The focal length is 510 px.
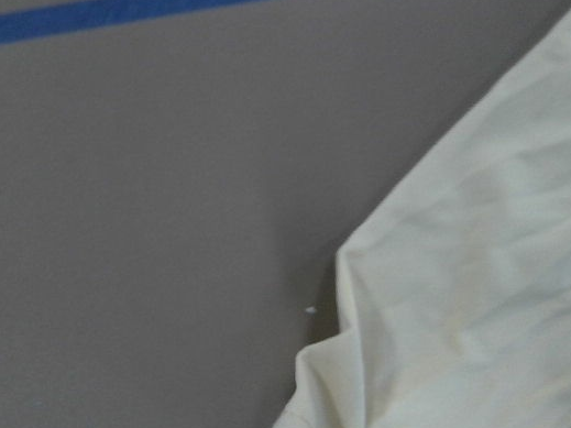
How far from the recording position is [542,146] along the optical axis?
0.185 metres

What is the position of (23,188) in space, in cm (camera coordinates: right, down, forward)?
(-8.3, -0.8, 15.9)

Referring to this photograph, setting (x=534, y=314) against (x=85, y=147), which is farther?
(x=534, y=314)

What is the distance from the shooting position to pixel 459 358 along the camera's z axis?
0.179 m

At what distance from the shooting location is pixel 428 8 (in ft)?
0.582

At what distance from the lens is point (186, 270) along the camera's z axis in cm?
16.6

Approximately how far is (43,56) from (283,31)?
78 mm

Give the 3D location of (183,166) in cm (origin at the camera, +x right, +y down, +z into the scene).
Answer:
(-3.3, -1.5, 16.6)

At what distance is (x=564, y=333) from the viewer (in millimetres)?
186

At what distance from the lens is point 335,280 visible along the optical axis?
0.172 metres

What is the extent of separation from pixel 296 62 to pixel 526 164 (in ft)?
0.289

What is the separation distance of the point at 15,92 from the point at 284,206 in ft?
0.304

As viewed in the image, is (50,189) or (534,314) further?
(534,314)

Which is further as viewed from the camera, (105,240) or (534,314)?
(534,314)

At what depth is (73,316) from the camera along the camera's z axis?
162 millimetres

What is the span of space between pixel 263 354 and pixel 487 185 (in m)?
0.097

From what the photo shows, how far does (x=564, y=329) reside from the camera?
18.6cm

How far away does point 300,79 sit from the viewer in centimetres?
17.1

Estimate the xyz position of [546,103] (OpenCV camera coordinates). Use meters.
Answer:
(0.092, -0.039, 0.186)

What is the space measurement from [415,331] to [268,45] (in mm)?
109

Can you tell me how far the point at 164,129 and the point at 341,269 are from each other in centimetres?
7.4
